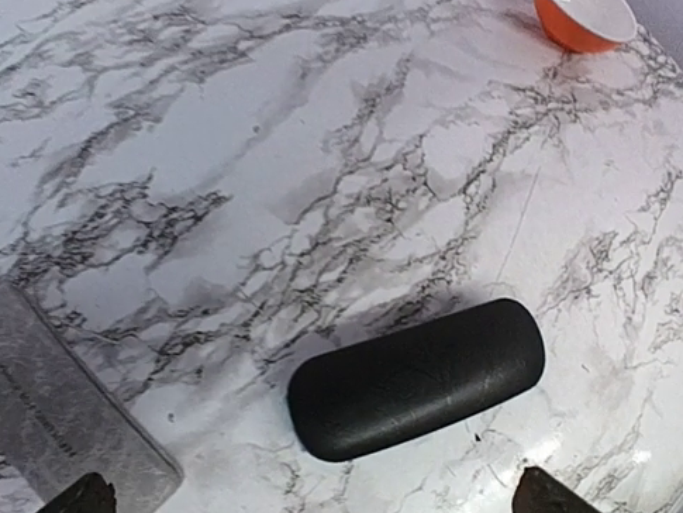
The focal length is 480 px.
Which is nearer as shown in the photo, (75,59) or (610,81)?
(75,59)

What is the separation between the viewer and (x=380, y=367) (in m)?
0.25

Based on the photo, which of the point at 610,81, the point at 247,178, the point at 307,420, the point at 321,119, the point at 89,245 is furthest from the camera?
the point at 610,81

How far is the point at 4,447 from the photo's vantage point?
0.644ft

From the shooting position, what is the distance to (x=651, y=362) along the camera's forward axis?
1.050ft

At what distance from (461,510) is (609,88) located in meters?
0.41

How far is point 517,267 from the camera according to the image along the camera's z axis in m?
0.32

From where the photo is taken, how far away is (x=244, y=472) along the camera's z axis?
0.822ft

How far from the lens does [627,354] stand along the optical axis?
0.32 m

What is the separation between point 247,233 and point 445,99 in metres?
0.19

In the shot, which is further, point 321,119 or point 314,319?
point 321,119

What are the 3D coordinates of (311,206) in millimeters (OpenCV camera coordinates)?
(-19, -33, 312)

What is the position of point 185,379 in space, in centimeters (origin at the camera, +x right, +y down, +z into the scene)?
(-9.1, 7.2, 26.2)

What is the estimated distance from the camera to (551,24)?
390 millimetres

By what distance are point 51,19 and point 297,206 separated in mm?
289

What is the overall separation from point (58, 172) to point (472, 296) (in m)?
0.30

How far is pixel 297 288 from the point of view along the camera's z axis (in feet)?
0.96

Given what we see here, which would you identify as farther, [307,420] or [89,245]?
[89,245]

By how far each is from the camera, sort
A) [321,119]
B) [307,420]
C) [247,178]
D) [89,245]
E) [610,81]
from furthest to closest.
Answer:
1. [610,81]
2. [321,119]
3. [247,178]
4. [89,245]
5. [307,420]

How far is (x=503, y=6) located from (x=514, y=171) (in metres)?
0.20

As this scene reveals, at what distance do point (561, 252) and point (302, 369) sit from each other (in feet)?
0.71

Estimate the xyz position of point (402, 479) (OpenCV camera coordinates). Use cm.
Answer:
(3.8, 13.4, 26.4)

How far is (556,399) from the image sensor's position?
0.30 m
